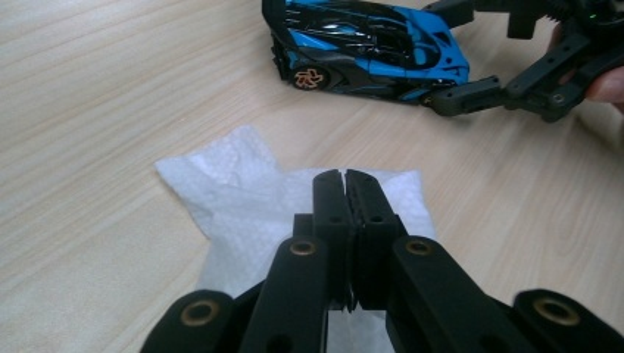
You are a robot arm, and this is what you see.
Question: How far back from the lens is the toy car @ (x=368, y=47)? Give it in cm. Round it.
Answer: 19 cm

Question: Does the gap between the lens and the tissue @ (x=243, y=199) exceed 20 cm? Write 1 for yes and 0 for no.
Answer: 0

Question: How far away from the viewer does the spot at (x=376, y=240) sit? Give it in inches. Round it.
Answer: 3 in

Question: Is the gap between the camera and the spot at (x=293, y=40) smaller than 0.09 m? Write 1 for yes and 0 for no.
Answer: 0

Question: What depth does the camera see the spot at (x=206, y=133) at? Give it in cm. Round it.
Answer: 17 cm

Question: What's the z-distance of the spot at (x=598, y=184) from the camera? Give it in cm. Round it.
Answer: 25 cm

